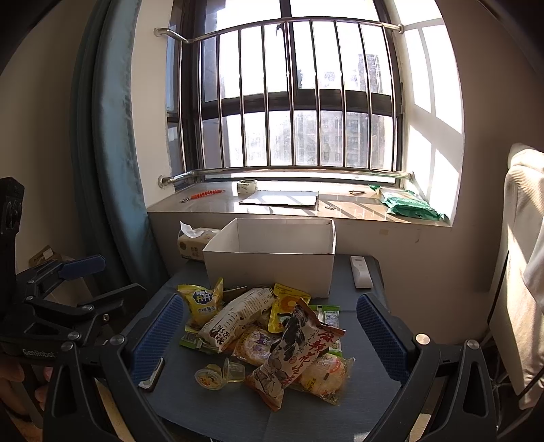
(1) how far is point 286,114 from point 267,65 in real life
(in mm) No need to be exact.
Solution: 293
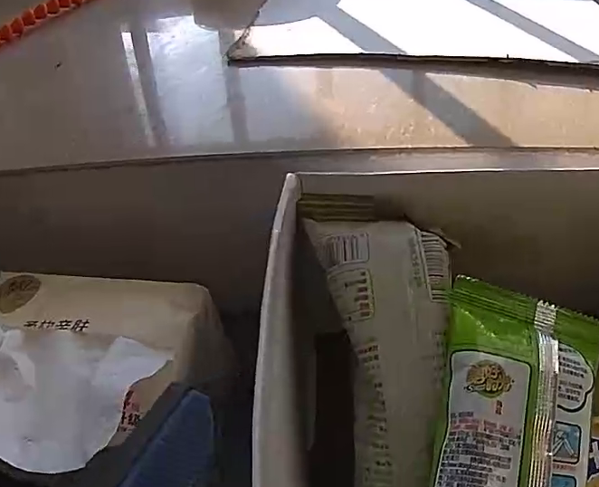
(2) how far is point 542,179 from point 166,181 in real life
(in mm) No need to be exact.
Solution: 184
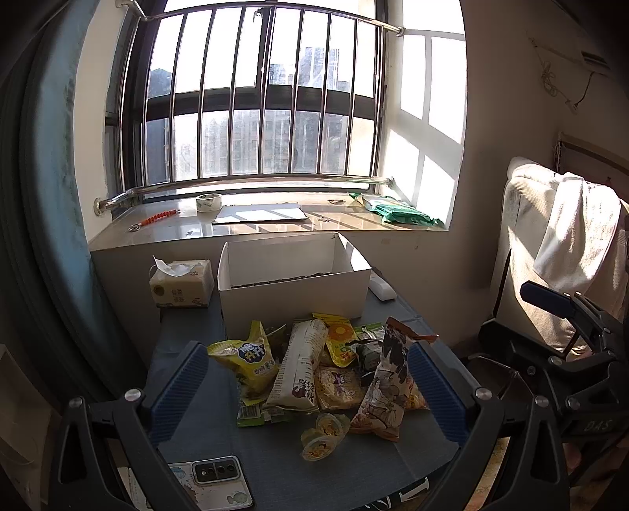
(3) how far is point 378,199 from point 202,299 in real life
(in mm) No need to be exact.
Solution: 752
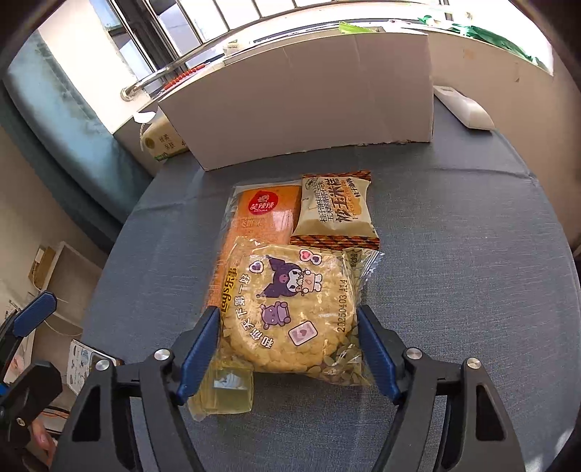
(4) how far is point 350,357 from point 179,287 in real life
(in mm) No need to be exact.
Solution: 149
